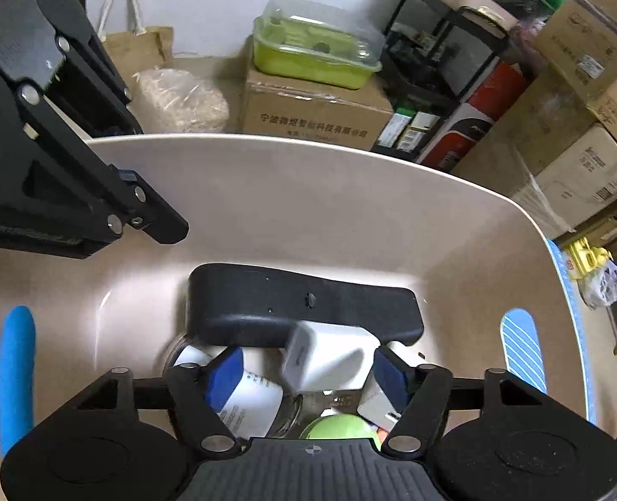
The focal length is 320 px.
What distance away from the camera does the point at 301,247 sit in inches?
8.06

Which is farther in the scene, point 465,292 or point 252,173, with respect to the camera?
point 465,292

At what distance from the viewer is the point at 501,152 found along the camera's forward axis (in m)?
0.768

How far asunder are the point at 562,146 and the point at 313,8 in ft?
2.426

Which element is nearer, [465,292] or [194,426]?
[194,426]

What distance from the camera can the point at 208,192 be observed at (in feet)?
0.487

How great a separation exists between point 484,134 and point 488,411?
3.461 feet

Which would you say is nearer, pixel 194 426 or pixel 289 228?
pixel 194 426

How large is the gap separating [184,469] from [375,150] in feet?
3.517

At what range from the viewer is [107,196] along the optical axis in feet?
0.310

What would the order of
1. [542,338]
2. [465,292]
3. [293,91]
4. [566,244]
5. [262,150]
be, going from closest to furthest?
[262,150], [542,338], [465,292], [293,91], [566,244]

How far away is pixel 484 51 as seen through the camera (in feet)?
2.186

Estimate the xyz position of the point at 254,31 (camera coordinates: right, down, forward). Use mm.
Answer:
(-144, -591, 691)

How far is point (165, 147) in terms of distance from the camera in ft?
0.390

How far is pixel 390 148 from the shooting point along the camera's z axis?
3.319 ft

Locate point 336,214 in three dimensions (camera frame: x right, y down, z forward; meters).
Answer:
(0.016, -0.020, 0.178)

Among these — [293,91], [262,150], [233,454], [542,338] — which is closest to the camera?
[233,454]

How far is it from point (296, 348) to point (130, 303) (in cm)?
12.0

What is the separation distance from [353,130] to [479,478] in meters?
0.900

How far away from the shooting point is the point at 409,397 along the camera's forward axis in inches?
3.48

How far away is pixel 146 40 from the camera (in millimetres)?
751

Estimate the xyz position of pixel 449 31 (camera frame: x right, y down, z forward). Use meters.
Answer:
(0.340, -0.555, 0.587)

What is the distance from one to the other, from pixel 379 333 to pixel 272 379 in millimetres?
77
